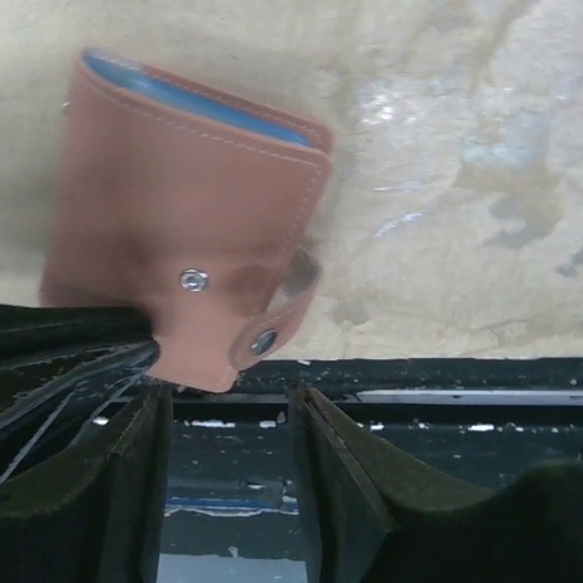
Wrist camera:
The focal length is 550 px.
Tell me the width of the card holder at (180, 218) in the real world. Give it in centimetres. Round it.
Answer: 9 cm
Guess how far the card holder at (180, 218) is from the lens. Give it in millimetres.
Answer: 158 mm
